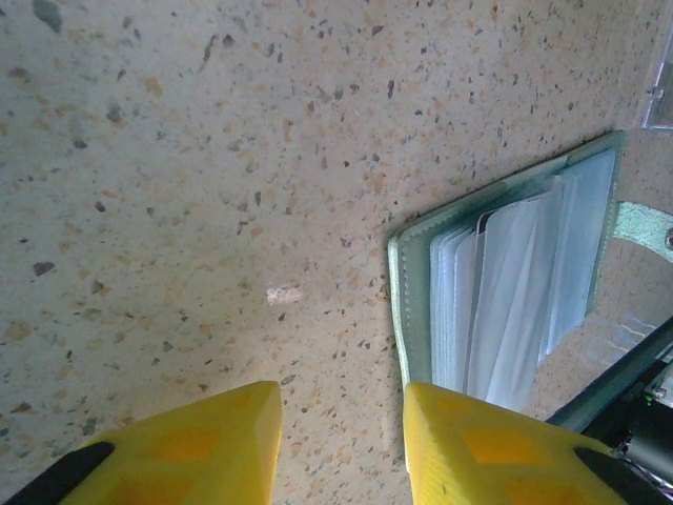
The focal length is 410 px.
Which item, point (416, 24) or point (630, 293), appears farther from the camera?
point (630, 293)

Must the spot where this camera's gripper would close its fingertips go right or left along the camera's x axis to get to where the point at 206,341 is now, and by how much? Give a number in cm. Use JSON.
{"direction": "left", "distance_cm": 3.1}

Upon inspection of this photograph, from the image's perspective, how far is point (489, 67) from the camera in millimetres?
128

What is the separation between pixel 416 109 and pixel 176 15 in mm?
66

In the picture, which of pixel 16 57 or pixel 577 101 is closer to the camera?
pixel 16 57

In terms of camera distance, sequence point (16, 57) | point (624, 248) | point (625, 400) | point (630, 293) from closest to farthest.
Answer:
1. point (16, 57)
2. point (624, 248)
3. point (630, 293)
4. point (625, 400)

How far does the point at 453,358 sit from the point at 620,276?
0.209 metres

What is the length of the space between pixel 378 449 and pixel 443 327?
0.056 meters

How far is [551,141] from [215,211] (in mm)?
143

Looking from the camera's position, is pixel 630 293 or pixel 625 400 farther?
pixel 625 400

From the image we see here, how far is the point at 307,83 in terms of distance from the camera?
0.091m

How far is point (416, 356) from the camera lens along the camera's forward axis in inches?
5.39

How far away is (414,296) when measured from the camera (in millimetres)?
128

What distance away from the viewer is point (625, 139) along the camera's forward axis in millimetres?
202

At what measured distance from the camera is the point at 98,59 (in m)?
0.066

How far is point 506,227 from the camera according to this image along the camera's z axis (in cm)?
13.5

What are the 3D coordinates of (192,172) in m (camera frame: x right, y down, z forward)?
(-0.028, -0.016, 0.081)

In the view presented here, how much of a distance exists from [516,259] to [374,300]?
59 millimetres

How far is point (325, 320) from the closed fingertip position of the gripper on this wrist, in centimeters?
2.7

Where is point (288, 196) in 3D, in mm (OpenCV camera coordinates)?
(-11, -13, 96)

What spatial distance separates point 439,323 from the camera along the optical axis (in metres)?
0.132

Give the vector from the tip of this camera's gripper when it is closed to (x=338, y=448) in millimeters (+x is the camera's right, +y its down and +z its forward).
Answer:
(-1, 31, 43)

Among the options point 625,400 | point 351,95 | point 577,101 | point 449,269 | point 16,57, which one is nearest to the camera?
point 16,57

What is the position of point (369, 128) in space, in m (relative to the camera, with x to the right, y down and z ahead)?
(0.009, -0.032, 0.105)

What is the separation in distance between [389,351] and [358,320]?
0.022 metres

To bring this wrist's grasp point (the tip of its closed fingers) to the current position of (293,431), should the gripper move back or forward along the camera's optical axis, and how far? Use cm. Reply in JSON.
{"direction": "forward", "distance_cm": 2.7}

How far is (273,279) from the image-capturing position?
100 mm
